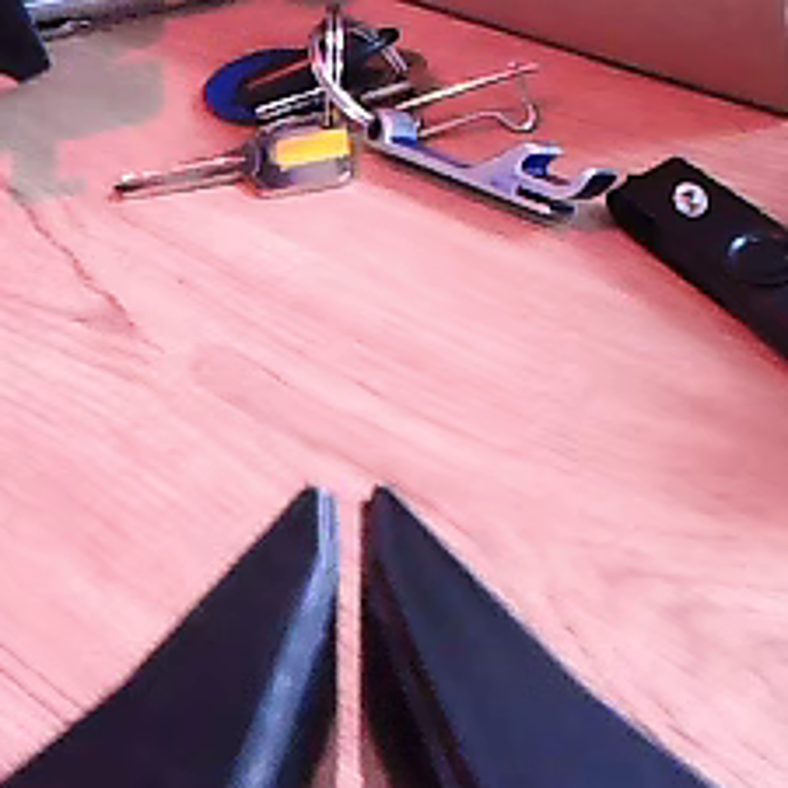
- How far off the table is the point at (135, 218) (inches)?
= 0.0
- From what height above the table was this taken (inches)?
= 8.9
